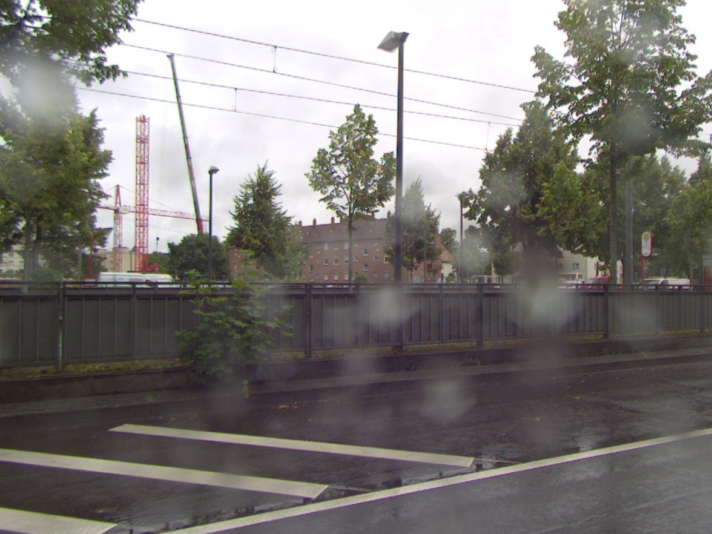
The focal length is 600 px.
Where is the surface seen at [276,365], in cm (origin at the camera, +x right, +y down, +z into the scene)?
(-98, 118, 748)

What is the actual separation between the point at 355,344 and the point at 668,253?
5282 cm

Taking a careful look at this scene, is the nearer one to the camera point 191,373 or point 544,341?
point 191,373

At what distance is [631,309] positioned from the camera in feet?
35.5

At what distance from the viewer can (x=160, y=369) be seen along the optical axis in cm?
698

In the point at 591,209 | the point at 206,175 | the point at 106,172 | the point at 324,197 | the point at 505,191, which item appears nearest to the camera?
the point at 106,172

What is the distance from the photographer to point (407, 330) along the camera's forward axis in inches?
335

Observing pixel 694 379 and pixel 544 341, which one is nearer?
pixel 544 341

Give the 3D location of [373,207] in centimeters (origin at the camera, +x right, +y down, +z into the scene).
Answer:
(65, -204, 2128)

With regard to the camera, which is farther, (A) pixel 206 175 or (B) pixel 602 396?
(A) pixel 206 175

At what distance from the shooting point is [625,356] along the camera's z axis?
9848 mm

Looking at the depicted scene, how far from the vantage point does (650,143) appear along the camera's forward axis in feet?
34.2

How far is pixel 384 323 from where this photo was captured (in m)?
8.42

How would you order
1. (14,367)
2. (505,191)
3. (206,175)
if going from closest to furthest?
1. (14,367)
2. (206,175)
3. (505,191)

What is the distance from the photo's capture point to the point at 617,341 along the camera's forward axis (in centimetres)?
1033

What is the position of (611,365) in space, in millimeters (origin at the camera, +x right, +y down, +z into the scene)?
(4170, 1539, 9502)

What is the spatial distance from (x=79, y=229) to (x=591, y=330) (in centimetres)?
2551

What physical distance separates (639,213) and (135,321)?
42.3 m

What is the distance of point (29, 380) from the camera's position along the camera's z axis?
634cm

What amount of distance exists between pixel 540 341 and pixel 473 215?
1285 inches

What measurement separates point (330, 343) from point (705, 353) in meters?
7.29

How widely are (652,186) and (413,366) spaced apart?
40307mm

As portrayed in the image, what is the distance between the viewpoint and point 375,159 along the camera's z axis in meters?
21.6
